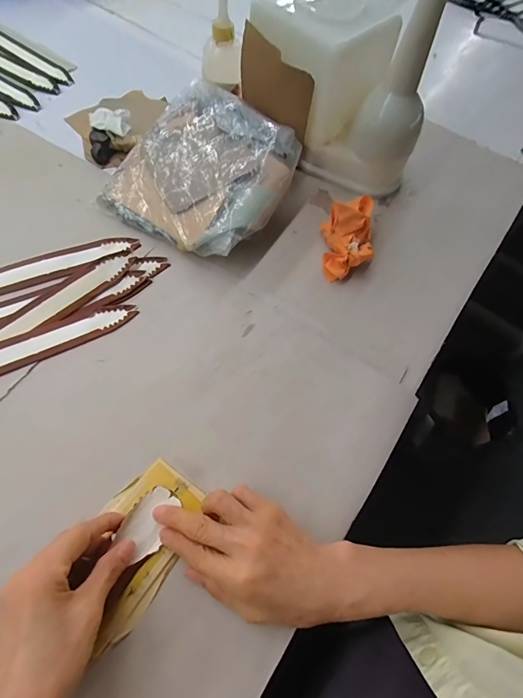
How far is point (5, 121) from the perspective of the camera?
0.57 metres

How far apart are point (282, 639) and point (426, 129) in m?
0.72

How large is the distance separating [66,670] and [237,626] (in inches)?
4.95

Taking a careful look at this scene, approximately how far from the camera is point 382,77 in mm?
458

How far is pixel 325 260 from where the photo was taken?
0.47m

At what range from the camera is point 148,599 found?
1.007ft

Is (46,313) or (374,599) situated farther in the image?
(46,313)

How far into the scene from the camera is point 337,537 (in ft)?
1.08

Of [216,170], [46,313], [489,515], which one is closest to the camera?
[46,313]

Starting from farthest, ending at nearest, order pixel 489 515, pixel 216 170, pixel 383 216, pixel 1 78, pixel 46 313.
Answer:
pixel 489 515 → pixel 1 78 → pixel 383 216 → pixel 216 170 → pixel 46 313

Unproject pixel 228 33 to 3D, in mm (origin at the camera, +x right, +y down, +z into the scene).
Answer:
(-45, -428, 512)

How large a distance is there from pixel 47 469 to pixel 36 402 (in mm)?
68

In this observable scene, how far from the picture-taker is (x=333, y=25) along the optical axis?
1.492ft

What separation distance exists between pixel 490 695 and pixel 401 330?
32.7 centimetres

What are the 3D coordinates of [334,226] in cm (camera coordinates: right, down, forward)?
(8.9, -15.0, 46.3)

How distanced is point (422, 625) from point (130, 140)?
0.67m

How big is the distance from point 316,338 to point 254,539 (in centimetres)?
22.8

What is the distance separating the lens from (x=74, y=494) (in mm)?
348

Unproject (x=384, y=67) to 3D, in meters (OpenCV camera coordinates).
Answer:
(0.147, -0.336, 0.450)

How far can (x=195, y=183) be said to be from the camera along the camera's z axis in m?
0.47

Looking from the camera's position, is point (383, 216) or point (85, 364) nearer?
point (85, 364)

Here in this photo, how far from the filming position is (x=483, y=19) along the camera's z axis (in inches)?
35.06

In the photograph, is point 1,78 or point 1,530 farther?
point 1,78
